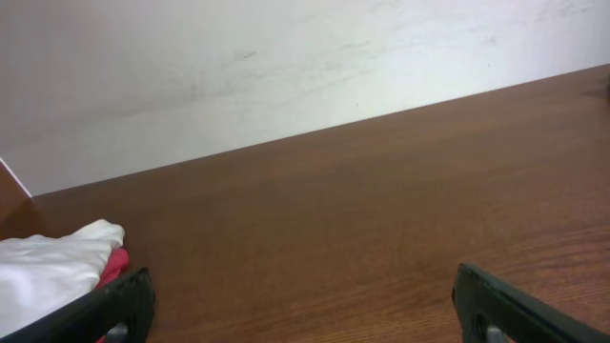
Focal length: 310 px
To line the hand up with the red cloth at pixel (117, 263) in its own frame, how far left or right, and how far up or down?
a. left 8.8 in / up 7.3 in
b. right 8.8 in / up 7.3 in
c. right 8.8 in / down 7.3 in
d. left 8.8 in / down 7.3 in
d

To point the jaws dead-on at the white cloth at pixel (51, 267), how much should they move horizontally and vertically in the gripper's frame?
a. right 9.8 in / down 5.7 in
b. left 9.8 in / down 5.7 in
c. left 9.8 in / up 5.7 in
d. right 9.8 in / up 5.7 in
b

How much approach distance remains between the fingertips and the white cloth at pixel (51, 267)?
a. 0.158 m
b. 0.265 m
a

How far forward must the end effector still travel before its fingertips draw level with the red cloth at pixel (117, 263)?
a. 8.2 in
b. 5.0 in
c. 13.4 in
a

